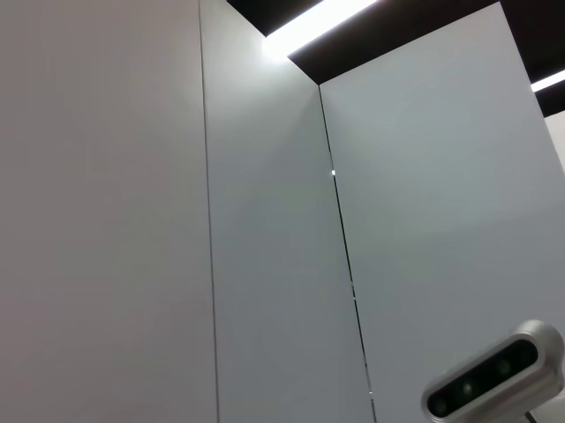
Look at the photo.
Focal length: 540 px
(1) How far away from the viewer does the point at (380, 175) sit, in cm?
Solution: 105.2
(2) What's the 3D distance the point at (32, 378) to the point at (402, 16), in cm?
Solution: 248.2
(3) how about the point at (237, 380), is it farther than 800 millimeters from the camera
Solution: no
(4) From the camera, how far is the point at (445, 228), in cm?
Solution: 93.5
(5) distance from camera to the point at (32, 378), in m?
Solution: 0.409
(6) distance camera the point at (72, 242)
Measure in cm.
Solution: 47.7
